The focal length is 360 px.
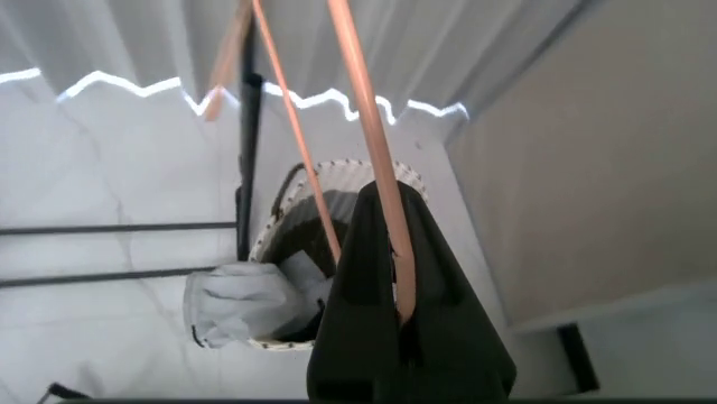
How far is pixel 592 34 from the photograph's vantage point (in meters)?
1.042

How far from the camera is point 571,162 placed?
1.094m

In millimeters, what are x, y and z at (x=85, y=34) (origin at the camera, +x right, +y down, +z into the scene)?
(-813, -502, 1061)

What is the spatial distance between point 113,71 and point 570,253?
158.4cm

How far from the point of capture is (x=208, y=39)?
1.111 metres

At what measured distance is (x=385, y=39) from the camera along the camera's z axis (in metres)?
1.179

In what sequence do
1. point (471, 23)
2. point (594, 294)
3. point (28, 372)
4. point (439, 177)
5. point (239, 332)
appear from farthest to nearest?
point (439, 177)
point (471, 23)
point (594, 294)
point (28, 372)
point (239, 332)

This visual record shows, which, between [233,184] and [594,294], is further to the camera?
[233,184]

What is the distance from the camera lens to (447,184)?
4.895 feet

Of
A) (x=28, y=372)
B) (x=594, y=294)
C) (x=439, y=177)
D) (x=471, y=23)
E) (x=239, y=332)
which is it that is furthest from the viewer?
(x=439, y=177)

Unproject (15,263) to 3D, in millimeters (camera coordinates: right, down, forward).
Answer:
(-913, 162, 945)

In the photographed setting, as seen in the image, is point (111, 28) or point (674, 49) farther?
point (111, 28)

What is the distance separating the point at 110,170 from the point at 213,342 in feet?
2.595

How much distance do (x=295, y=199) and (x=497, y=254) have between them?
87.8 centimetres

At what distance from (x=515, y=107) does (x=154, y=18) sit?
1202mm

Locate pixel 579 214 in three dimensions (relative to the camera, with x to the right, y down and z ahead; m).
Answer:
(0.666, 0.037, 1.073)

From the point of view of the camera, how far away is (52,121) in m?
1.117

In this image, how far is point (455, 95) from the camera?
1.565 meters

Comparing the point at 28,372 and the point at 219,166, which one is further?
the point at 219,166

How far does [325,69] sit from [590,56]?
2.780ft

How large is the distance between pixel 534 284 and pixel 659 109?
0.617 meters

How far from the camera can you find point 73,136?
111.8cm

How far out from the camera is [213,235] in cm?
112.1
